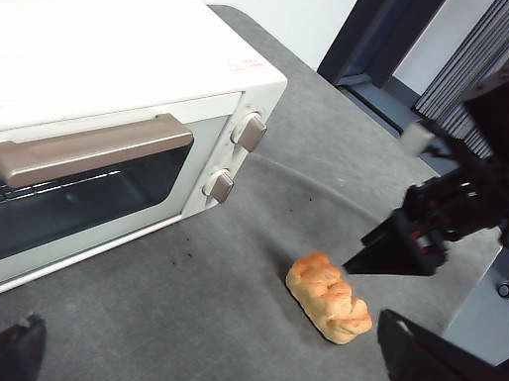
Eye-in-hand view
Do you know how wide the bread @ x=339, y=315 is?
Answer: 2.2 in
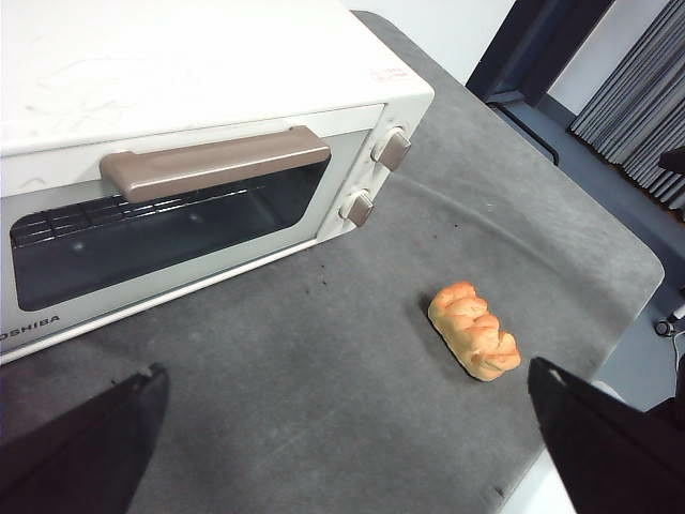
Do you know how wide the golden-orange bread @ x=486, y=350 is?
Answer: 2.2 in
